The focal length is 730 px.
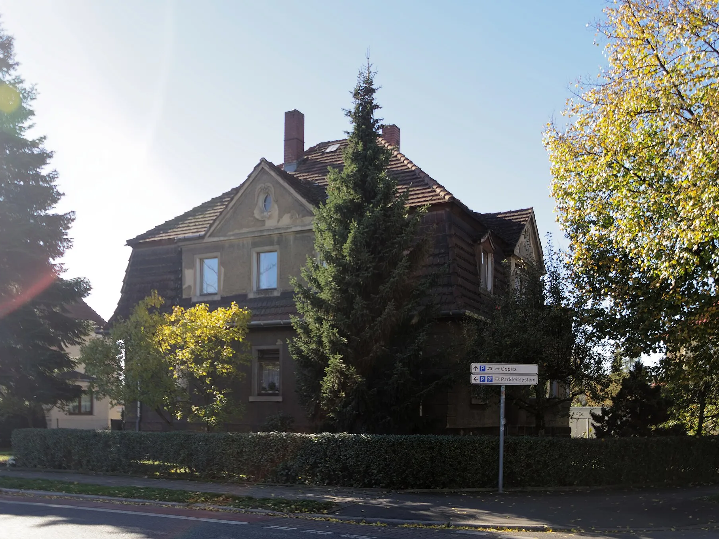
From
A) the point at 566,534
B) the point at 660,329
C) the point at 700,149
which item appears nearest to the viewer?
the point at 566,534

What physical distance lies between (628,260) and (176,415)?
1222 centimetres

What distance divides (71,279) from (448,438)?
15517 mm

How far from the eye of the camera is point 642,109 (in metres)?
16.2

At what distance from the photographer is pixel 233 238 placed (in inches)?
985

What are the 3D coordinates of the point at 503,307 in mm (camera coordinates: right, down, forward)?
(3630, 967, 18522)

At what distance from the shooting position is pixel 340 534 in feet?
35.7

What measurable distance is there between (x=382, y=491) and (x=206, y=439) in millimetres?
4680

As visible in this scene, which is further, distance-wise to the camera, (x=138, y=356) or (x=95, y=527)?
(x=138, y=356)

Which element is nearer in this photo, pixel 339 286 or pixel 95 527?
pixel 95 527

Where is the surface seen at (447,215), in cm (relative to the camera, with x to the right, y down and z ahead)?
(262, -163, 2185)

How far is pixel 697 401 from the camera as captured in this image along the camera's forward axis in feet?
70.0

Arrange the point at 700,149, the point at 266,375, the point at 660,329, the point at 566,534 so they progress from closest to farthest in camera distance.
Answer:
the point at 566,534 < the point at 700,149 < the point at 660,329 < the point at 266,375

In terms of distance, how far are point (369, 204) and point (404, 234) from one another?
4.13ft

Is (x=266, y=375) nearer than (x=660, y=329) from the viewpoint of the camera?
No

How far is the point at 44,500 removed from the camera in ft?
48.1

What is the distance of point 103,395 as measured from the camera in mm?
19856

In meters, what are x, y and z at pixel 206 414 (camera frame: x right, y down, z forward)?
(-4.10, 3.89, 19.49)

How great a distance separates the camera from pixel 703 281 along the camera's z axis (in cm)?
1628

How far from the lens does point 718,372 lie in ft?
57.3

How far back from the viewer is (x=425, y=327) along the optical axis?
60.2ft

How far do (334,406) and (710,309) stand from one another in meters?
8.75

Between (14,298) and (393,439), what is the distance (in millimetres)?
14916
